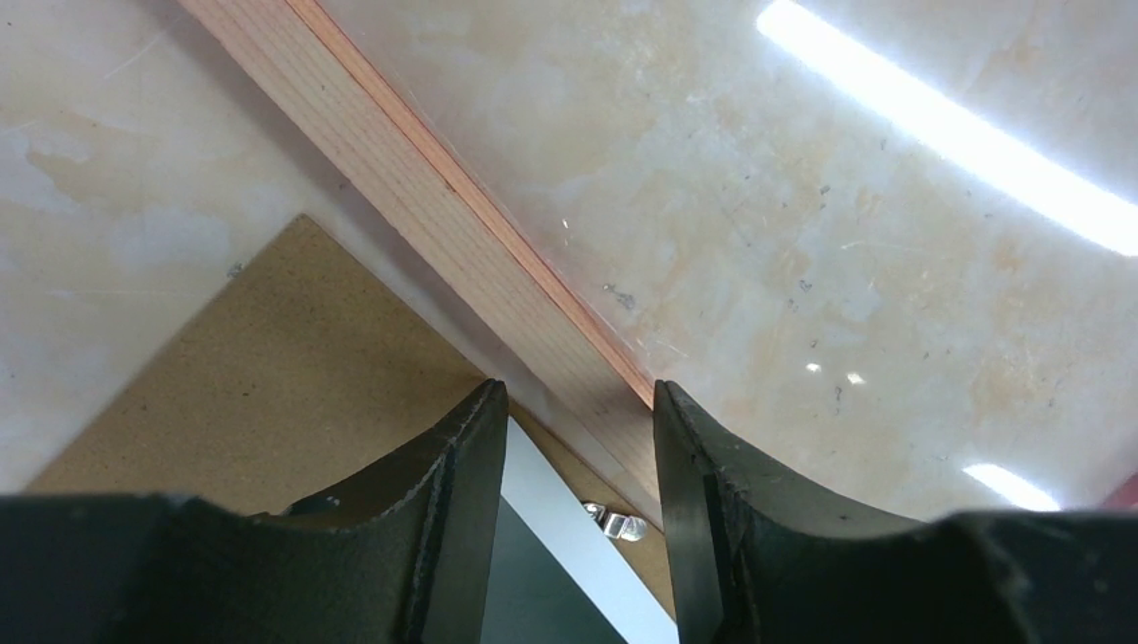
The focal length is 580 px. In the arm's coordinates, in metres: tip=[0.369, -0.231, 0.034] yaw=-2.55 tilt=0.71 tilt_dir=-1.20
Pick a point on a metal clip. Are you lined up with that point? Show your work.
Metal clip: at (622, 526)
Spot straight below the gripper: (578, 397)
Gap right in the image ≈ 0.017 m
Gap up in the image ≈ -0.049 m
Image right, in the arm's axes = (cos(yaw), sin(yaw)) = (cos(-2.55), sin(-2.55)) = (-0.830, -0.558)
Image up, in the arm's axes = (-sin(yaw), cos(yaw)) = (0.558, -0.830)
Move = gap right * image right + gap up * image up = 0.017 * (-0.830, -0.558) + (-0.049) * (0.558, -0.830) = (-0.041, 0.031) m
New position = tip + move = (0.369, -0.231) + (-0.041, 0.031) = (0.328, -0.200) m
Distance to move = sqrt((-0.041)^2 + 0.031^2) = 0.051 m
Lined up (within 0.02 m)? 0.051 >= 0.02, so no
